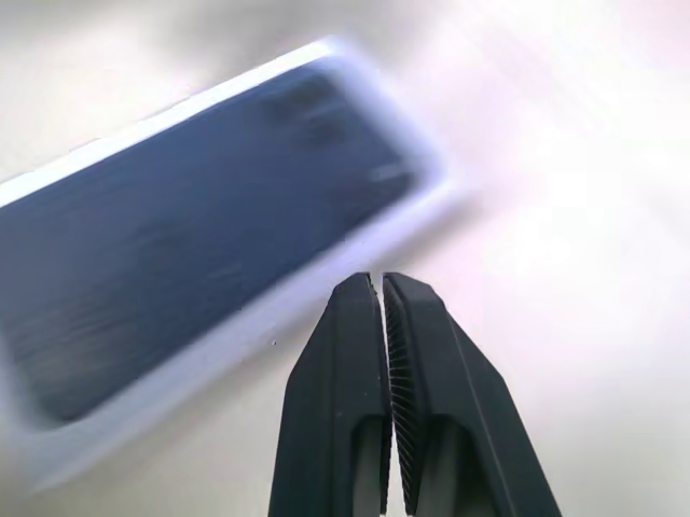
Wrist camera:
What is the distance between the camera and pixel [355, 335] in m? 0.070 m.
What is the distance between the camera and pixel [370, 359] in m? 0.067 m.
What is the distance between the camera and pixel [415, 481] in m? 0.064 m.
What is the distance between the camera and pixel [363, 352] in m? 0.067 m.
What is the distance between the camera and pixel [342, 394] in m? 0.061 m.
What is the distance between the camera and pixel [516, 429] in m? 0.061 m.
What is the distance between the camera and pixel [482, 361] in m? 0.069 m.
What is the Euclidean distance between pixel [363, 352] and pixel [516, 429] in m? 0.025 m.
